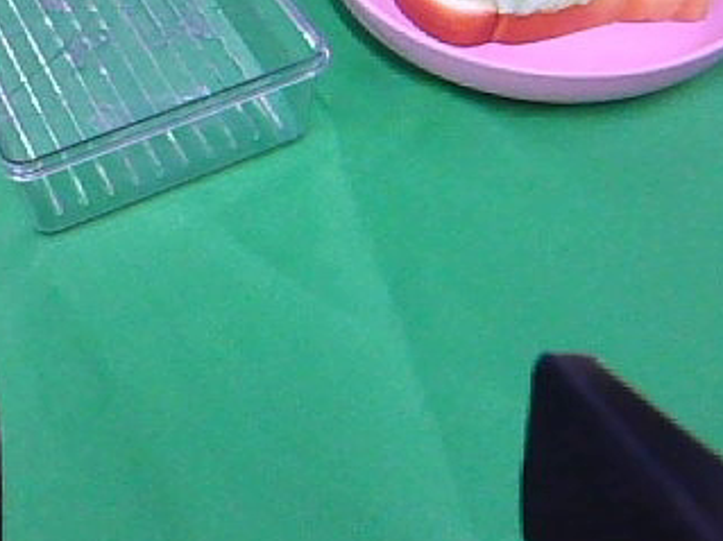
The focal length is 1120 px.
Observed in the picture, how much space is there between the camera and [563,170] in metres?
0.464

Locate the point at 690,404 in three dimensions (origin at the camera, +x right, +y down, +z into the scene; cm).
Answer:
(11.2, 4.5, 40.9)

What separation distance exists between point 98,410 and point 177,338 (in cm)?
3.9

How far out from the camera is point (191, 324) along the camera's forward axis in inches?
16.22

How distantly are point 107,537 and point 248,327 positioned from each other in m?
0.090

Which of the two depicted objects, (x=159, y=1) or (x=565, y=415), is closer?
(x=565, y=415)

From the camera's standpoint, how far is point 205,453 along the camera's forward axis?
15.16 inches

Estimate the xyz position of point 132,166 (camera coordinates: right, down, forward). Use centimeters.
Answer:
(-8.8, -4.0, 42.4)

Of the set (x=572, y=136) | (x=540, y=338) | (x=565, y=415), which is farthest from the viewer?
(x=572, y=136)

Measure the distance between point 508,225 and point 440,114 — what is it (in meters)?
0.062

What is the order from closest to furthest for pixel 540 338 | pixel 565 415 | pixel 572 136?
pixel 565 415, pixel 540 338, pixel 572 136

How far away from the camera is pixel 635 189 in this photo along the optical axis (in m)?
0.461

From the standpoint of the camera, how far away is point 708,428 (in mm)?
405

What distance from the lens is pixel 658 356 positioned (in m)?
0.419

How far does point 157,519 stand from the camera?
37.1 centimetres

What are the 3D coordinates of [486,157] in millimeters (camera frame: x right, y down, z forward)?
(51, -47, 467)

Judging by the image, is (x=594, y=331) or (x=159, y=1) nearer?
(x=594, y=331)

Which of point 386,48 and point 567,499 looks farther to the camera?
point 386,48

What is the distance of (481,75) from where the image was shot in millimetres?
467

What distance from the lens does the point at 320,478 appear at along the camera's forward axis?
1.257 feet

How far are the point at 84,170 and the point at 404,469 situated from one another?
0.159m

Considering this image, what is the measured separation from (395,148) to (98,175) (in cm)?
12.5

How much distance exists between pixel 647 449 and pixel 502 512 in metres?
0.289
